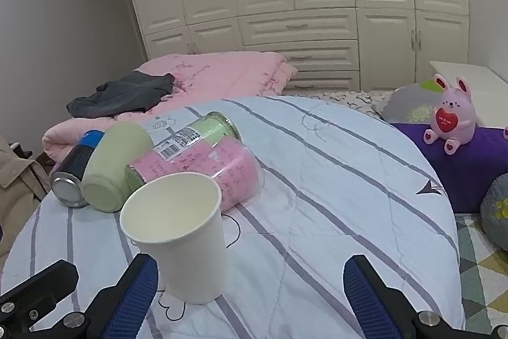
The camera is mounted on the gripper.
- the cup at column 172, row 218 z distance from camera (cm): 22.2
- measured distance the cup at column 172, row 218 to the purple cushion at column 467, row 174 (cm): 64.5
